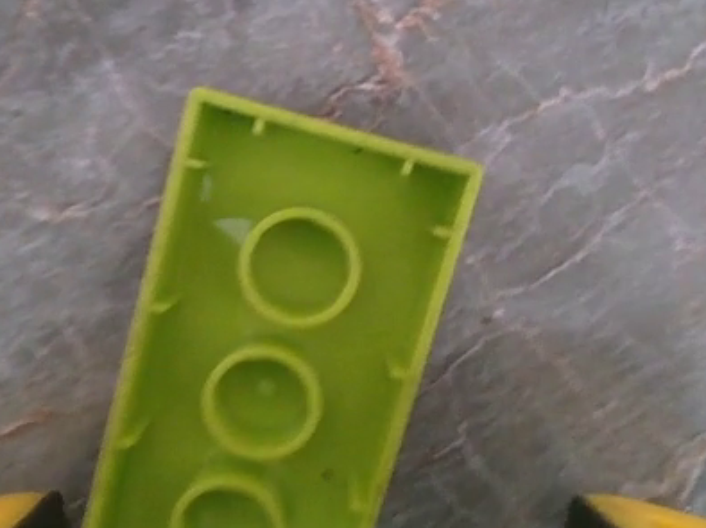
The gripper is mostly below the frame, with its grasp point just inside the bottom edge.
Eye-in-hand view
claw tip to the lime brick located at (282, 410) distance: 0.020 metres
